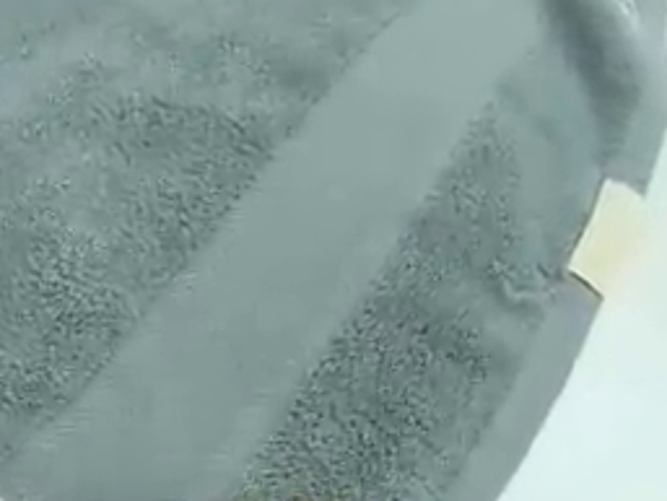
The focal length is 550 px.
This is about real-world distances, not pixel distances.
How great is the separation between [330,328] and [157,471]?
0.175ft

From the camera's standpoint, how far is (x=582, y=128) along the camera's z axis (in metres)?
0.171

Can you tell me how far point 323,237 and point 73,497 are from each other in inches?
3.45

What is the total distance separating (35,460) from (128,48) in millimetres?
113

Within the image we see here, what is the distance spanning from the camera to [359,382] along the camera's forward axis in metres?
0.130

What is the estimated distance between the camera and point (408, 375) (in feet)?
0.436

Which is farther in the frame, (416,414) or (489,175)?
(489,175)

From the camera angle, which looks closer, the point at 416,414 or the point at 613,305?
the point at 416,414

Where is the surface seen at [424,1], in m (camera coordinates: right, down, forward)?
(0.033, -0.084, 0.172)

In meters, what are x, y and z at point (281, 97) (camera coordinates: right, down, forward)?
(-0.014, -0.042, 0.148)

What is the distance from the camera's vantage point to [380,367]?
0.433 feet

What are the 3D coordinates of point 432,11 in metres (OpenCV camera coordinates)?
(0.035, -0.080, 0.171)

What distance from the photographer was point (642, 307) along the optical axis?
0.513ft

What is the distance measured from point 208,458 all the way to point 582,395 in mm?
104

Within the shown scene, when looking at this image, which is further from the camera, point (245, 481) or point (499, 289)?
point (499, 289)

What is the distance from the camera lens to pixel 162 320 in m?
0.123

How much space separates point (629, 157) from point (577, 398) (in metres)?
0.088

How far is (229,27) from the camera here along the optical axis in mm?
150

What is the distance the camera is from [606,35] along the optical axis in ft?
0.609

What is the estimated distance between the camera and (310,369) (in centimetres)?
12.8

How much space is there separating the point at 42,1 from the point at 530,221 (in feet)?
0.528
